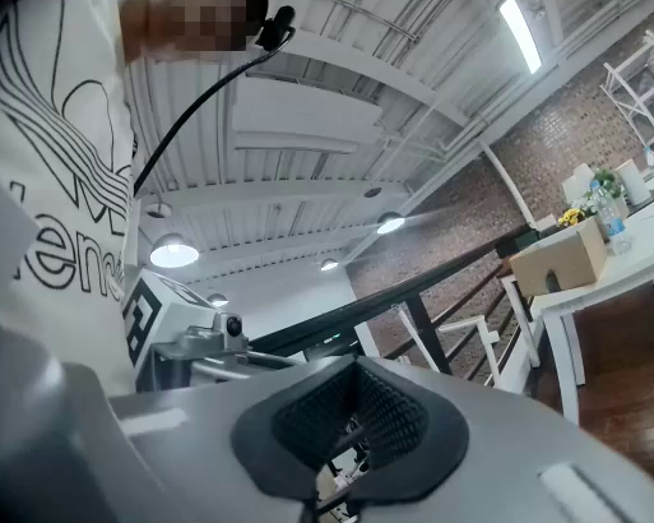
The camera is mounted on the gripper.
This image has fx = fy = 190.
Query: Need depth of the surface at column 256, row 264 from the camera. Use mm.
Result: 4807mm
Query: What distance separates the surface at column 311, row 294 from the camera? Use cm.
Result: 516.6cm
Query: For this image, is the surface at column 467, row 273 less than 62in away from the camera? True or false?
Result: False
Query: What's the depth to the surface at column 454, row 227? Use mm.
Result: 2998mm
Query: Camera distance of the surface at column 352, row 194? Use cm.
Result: 302.0cm
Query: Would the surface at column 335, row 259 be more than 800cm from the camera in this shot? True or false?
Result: False
